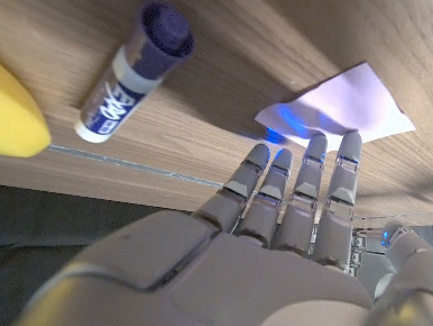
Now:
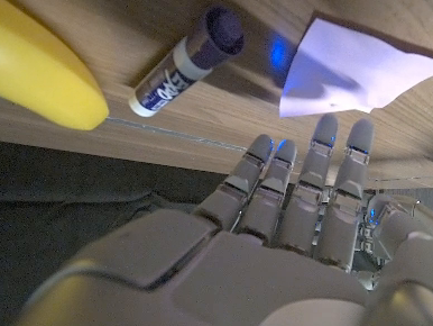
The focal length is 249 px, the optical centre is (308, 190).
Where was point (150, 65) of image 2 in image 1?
[95, 81]
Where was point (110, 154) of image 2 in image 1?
[75, 192]
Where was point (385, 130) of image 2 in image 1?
[368, 162]
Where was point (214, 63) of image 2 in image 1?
[161, 71]
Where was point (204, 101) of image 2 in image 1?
[166, 127]
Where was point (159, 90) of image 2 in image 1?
[102, 108]
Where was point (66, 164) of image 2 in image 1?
[23, 203]
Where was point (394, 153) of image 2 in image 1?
[379, 187]
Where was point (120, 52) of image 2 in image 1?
[58, 65]
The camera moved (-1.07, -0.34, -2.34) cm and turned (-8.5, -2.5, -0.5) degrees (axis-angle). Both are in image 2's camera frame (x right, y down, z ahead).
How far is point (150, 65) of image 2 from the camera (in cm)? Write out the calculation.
In image 1: (95, 81)
Lens distortion: small, but non-square pixels can throw off triangulation
Depth ≈ 15.3 cm
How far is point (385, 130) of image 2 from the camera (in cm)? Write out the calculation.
In image 1: (368, 162)
Lens distortion: small, but non-square pixels can throw off triangulation
Depth ≈ 24.9 cm
